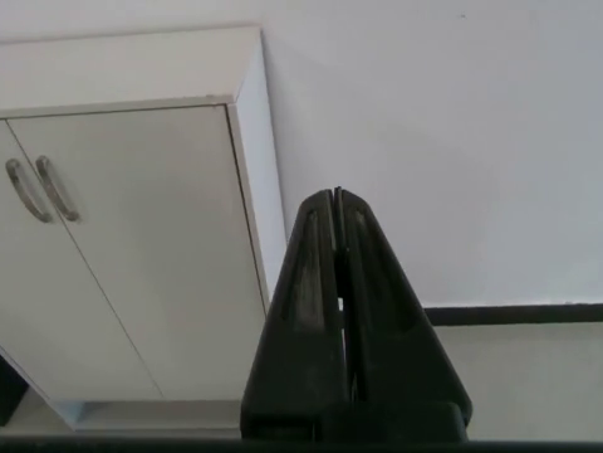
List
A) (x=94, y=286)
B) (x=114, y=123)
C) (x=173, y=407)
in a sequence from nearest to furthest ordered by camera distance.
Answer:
1. (x=114, y=123)
2. (x=94, y=286)
3. (x=173, y=407)

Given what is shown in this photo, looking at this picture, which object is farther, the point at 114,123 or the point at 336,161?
the point at 336,161

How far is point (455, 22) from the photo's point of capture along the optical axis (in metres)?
0.74

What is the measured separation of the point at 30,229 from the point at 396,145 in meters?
0.74

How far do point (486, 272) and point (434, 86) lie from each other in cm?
64.7

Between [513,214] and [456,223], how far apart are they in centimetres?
14.3

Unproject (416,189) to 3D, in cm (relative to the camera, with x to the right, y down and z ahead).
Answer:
(28.5, -9.2, 101.2)

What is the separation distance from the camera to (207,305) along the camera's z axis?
2.739ft

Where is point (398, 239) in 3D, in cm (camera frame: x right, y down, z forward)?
(26.8, 3.6, 112.4)

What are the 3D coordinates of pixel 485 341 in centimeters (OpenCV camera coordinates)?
(54.9, 34.3, 121.3)

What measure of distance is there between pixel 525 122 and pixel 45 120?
0.90m

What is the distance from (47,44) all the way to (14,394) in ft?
3.32

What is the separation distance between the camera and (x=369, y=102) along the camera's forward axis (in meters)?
0.86

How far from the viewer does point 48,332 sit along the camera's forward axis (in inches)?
36.68

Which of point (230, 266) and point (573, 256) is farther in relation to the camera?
point (573, 256)

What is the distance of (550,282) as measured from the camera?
4.104ft

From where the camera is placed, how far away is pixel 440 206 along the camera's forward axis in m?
1.05

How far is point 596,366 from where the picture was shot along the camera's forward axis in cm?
114.9

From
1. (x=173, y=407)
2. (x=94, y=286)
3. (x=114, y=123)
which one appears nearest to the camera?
(x=114, y=123)

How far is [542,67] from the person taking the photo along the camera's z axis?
0.80m

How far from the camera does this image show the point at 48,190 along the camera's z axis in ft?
2.10

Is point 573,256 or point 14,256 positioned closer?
point 14,256

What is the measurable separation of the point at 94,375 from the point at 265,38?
0.92m
